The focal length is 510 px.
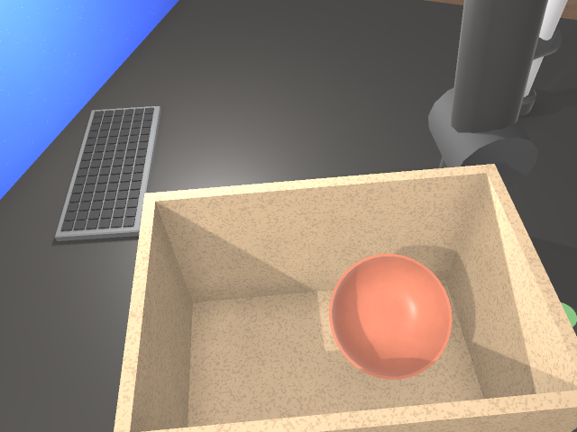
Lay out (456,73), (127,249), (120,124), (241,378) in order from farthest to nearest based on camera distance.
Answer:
(120,124) → (127,249) → (241,378) → (456,73)

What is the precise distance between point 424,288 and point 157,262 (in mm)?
300

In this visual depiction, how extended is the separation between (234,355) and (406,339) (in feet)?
0.717

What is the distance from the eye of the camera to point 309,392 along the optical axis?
0.619 m

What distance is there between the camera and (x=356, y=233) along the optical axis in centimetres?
60.9

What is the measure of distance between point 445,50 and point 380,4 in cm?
22.6

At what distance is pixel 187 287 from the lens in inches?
26.43

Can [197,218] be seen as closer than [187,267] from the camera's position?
Yes

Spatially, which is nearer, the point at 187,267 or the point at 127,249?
the point at 187,267

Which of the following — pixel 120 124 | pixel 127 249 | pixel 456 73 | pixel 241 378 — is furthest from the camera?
pixel 120 124

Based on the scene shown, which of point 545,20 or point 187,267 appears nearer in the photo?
point 187,267

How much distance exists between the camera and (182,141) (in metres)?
0.916

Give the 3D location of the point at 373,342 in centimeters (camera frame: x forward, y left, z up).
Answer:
(58.8, -9.9, -14.7)

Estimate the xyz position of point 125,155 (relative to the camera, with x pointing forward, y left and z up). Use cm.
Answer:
(87.5, 28.1, 10.5)

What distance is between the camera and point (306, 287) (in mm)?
697

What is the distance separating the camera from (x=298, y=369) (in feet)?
2.094

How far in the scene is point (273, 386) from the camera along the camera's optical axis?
24.63 inches

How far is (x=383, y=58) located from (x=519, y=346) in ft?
2.353

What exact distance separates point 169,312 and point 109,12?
0.711 metres

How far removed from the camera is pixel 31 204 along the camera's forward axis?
833 millimetres

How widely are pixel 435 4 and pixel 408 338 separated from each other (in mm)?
892

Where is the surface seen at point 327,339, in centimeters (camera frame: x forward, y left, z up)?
(66.2, -5.1, -16.2)

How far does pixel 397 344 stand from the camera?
0.588m
